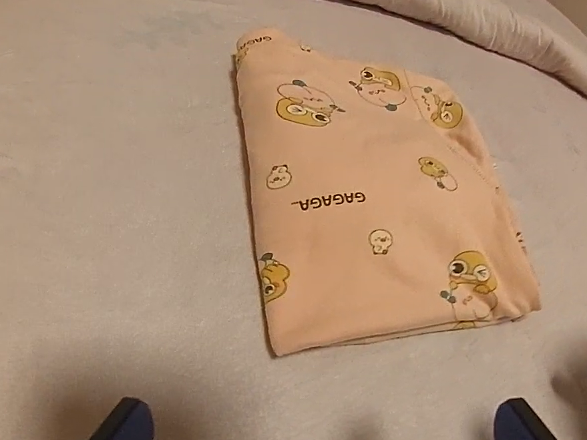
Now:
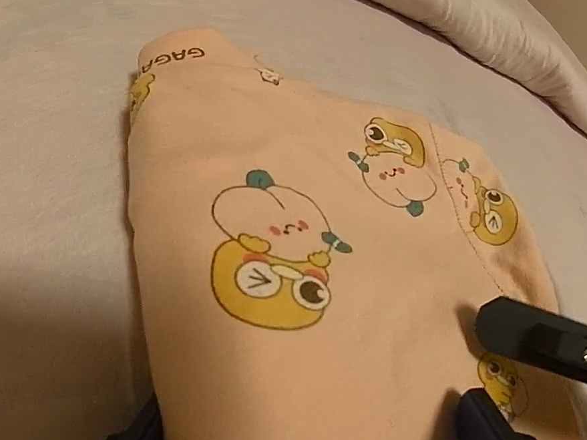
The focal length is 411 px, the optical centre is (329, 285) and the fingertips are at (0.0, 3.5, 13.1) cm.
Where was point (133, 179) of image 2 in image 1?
[240, 89]
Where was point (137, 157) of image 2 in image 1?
[242, 80]
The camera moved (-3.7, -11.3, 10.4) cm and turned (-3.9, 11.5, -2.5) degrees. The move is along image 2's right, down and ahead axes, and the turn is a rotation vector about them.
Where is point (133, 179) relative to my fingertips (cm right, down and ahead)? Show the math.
In image 1: (240, 89)
Lens distortion: too large to triangulate
Estimated depth: about 11.1 cm
Right of the camera: about -5.9 cm
Down from the camera: about -3.2 cm
Offset = (right, down, depth) - fingertips = (-5.9, -3.2, 11.1) - (0.0, 3.5, 13.1) = (-5.9, -6.7, -2.0) cm
Would the fingertips close on that exact spot? no
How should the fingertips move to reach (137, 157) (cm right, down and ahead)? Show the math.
In image 1: (242, 80)
Lens distortion: too large to triangulate
Estimated depth: about 11.1 cm
Right of the camera: about -5.8 cm
Down from the camera: about -3.9 cm
Offset = (right, down, depth) - fingertips = (-5.8, -3.9, 11.1) - (0.0, 3.5, 13.1) = (-5.8, -7.4, -2.0) cm
Would the fingertips close on that exact spot? no
